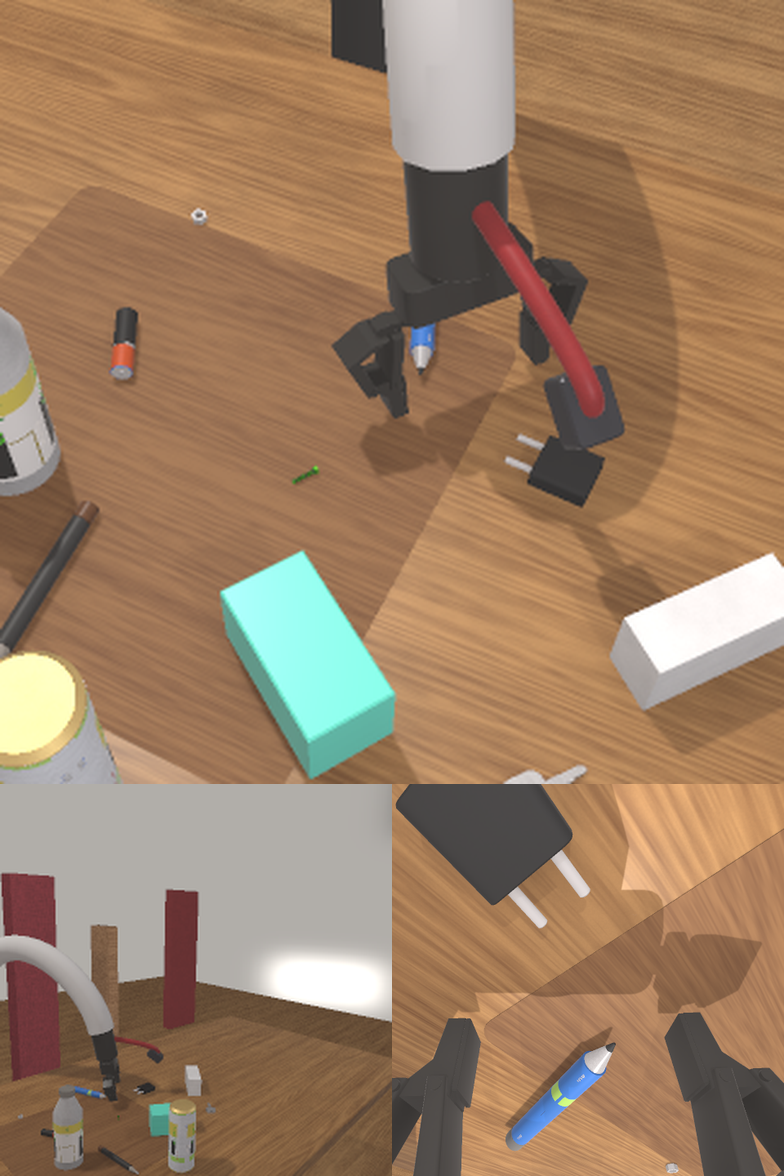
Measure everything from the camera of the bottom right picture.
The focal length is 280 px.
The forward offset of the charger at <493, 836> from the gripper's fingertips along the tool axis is 0.6 inches.
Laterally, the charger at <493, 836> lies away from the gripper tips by 1.0 inches left.
